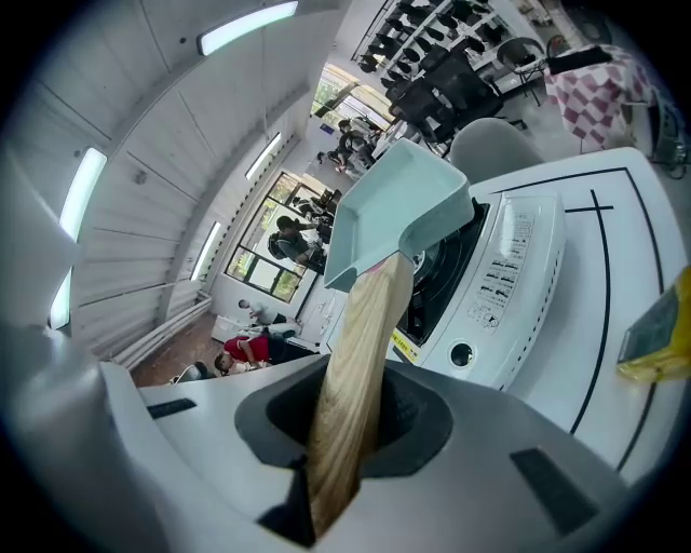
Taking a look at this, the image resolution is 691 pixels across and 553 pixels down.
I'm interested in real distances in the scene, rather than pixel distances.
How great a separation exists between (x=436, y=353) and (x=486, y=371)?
0.059 m

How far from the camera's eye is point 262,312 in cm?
358.1

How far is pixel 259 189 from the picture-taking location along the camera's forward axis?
3984 millimetres

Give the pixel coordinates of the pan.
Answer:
(394, 205)

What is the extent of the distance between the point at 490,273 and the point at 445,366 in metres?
0.113

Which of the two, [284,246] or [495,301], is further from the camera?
[284,246]

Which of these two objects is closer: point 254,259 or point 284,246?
point 284,246

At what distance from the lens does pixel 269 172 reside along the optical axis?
399.5cm

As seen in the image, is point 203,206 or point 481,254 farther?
point 203,206

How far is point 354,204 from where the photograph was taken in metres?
0.251

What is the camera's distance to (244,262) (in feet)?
14.237

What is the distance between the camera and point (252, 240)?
433.0cm

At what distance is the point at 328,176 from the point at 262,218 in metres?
2.237

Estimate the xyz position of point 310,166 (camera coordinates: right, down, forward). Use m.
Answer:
(-0.997, -3.029, 3.943)

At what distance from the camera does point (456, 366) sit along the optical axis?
137 millimetres

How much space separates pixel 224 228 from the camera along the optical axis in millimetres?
3514

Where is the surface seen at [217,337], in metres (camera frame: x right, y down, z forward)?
(-2.829, 1.310, 2.939)

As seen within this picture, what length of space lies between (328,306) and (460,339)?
3.183m
